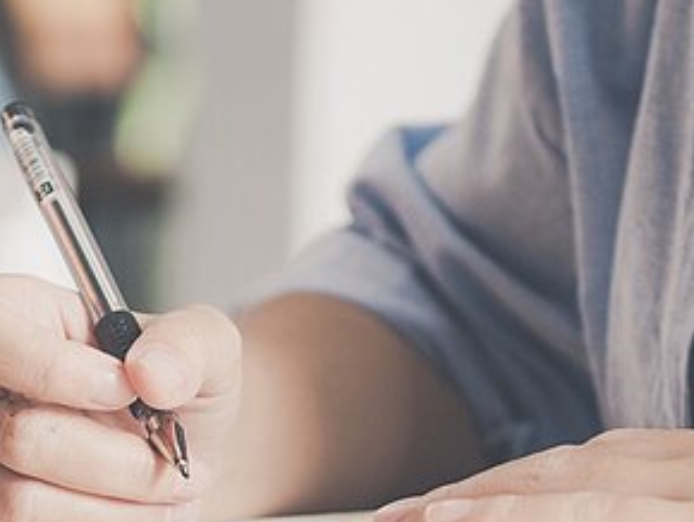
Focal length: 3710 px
Relative to the camera, the pen at (x=89, y=269) sits at a depth of 939 mm.
In reality, the pen at (x=89, y=269) is 8 mm wide.
